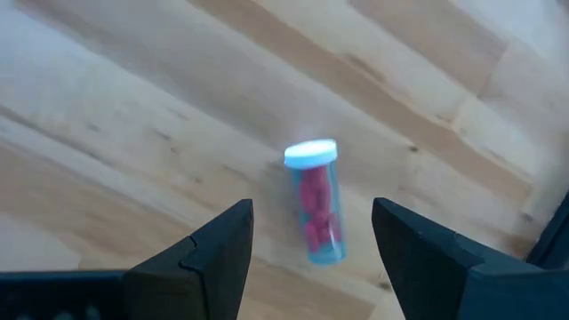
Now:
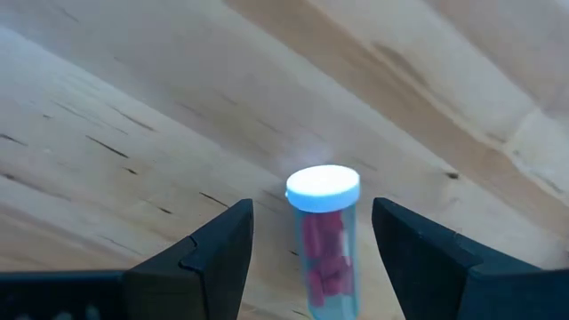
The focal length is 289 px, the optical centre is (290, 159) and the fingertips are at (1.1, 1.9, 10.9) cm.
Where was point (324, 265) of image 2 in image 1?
[317, 215]
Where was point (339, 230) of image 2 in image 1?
[326, 187]
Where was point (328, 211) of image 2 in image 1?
[315, 166]
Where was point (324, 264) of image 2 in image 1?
[317, 215]
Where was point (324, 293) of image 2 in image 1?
[319, 241]
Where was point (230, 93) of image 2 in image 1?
[240, 91]
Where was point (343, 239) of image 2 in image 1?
[330, 194]
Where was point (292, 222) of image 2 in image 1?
[290, 187]
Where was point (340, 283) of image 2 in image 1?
[330, 228]
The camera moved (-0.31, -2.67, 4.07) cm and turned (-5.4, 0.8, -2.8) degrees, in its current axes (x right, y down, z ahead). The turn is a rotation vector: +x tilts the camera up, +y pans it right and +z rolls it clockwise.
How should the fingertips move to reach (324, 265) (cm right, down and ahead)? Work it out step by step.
Same point in image 1: (317, 215)
Lens distortion: small
Without the rotation = (317, 215) rotated by (5.4, -0.8, 2.8) degrees = (311, 188)
Shift in y = 188 - 265 = -77 px
Pixels from centre = 188 - 159 = 29 px
Depth = (focal length * move down - pixels from centre * move ahead) / shift = (289 * (-2.67) - 29 * 4.07) / (-77) = (-771.63 - 118.03) / (-77) = -889.66 / (-77) = 11.6 cm
Right of the camera = (x - centre x) * depth / focal length = (324 - 290) * 11.6 / 289 = 1.4 cm
Down from the camera = (y - centre y) * depth / focal length = (265 - 159) * 11.6 / 289 = 4.3 cm
Offset = (right, down, depth) - fingertips = (1.4, 4.3, 11.6) - (1.1, 1.9, 10.9) = (0.3, 2.4, 0.7) cm
Between the fingers? no
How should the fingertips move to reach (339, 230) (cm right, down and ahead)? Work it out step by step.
Same point in image 1: (326, 187)
Lens distortion: small
Without the rotation = (326, 187) rotated by (5.4, -0.8, 2.8) degrees = (321, 161)
Shift in y = 161 - 230 = -69 px
Pixels from centre = 161 - 159 = 2 px
Depth = (focal length * move down - pixels from centre * move ahead) / shift = (289 * (-2.67) - 2 * 4.07) / (-69) = (-771.63 - 8.14) / (-69) = -779.77 / (-69) = 11.3 cm
Right of the camera = (x - centre x) * depth / focal length = (339 - 290) * 11.3 / 289 = 1.9 cm
Down from the camera = (y - centre y) * depth / focal length = (230 - 159) * 11.3 / 289 = 2.8 cm
Offset = (right, down, depth) - fingertips = (1.9, 2.8, 11.3) - (1.1, 1.9, 10.9) = (0.8, 0.9, 0.4) cm
Between the fingers? maybe
